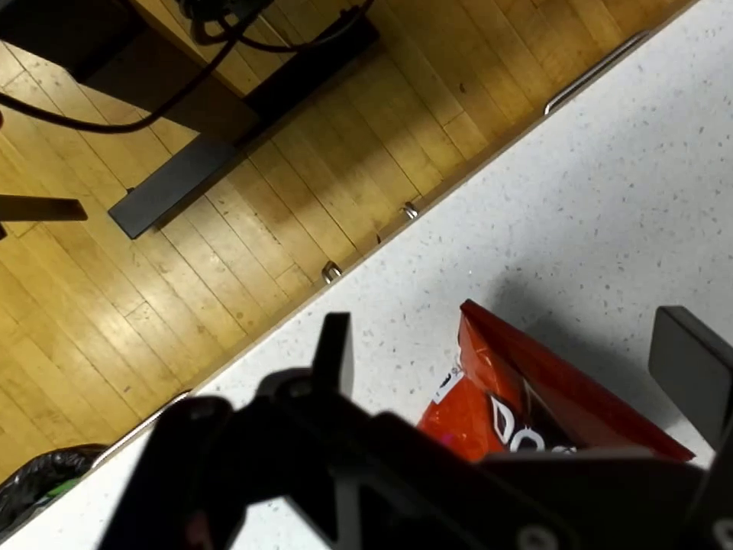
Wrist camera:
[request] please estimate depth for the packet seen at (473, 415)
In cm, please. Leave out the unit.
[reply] 27.8
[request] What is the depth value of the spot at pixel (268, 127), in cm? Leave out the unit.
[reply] 106.3
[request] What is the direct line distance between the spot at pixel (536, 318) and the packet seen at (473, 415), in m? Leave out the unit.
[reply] 0.062
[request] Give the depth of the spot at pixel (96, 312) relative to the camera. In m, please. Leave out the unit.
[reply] 1.188
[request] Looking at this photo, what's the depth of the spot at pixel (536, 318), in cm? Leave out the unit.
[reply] 29.3
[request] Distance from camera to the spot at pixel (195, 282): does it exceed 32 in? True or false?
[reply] True.
